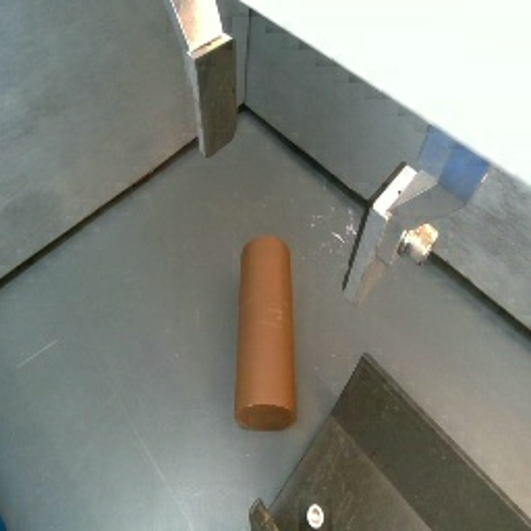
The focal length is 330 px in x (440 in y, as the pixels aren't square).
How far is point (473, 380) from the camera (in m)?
0.241
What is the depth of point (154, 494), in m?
0.206
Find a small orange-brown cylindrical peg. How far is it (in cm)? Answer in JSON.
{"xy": [266, 343], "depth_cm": 21.1}
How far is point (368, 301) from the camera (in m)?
0.272
